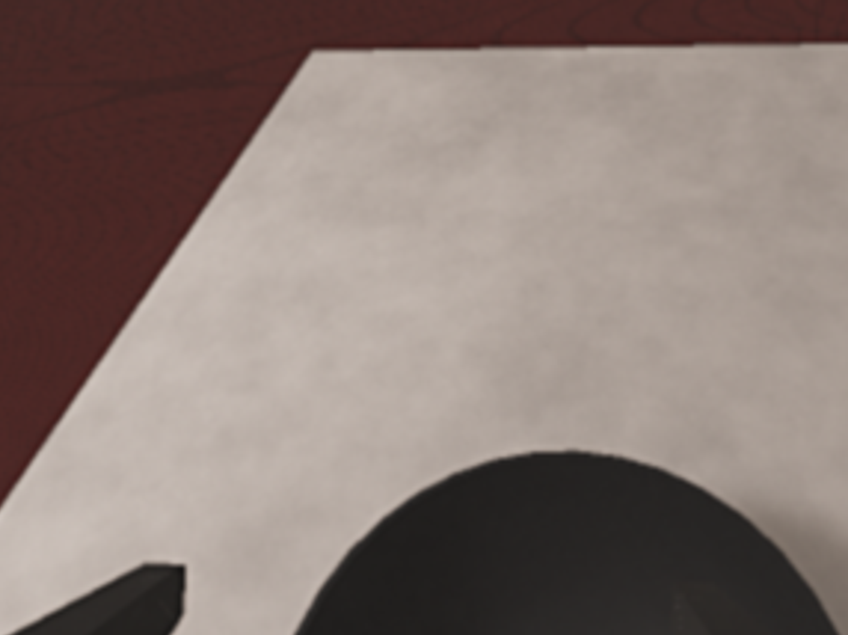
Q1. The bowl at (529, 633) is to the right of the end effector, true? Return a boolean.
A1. true

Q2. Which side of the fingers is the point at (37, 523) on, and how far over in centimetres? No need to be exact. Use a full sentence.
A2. Centering the tool tip on the point at (37, 523) calls for a sideways translation of 20 cm left.

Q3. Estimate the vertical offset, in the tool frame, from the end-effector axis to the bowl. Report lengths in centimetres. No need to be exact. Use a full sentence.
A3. Measured in the wrist cam image, the bowl's vertical distance from the end effector's aim line is 9 cm down.

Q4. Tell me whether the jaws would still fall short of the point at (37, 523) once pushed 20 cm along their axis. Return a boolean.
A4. true

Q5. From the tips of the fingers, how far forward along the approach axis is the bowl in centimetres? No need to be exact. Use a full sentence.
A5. Along where the gripper points, the separation between its tips and the bowl is 18 cm.

